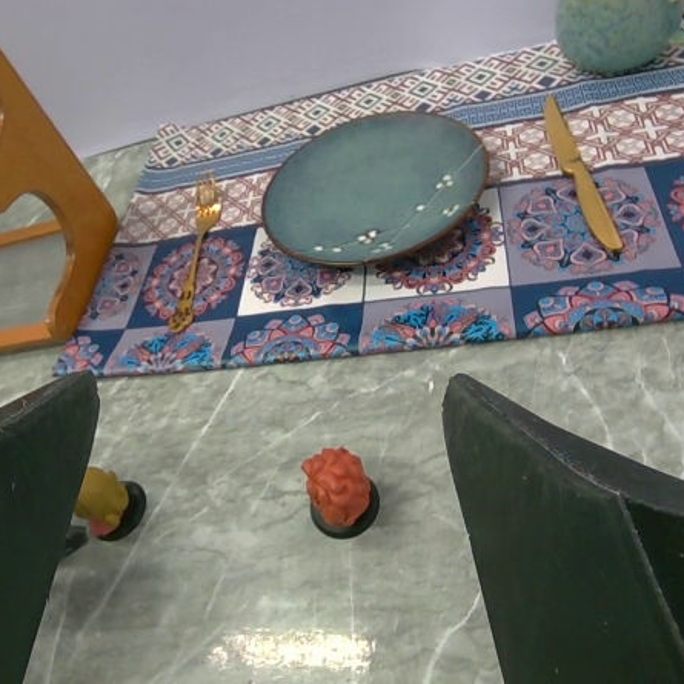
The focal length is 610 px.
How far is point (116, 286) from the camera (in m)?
0.627
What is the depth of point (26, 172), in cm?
56.7
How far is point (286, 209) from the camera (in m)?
0.587
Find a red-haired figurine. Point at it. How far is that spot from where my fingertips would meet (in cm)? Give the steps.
Where the fingertips would meet: at (265, 387), depth ≈ 14.9 cm
Red-haired figurine: at (342, 491), depth ≈ 35.2 cm
Ahead = object depth − fingertip depth = 35.2 − 14.9 = 20.3 cm
Right of the fingertips ≈ 3.7 cm
Down from the fingertips ≈ 8.6 cm
Straight-line distance = √(ahead² + right² + down²) = √(20.3² + 3.7² + 8.6²) = 22.4 cm
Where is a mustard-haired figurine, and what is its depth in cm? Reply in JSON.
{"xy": [109, 503], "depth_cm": 42.5}
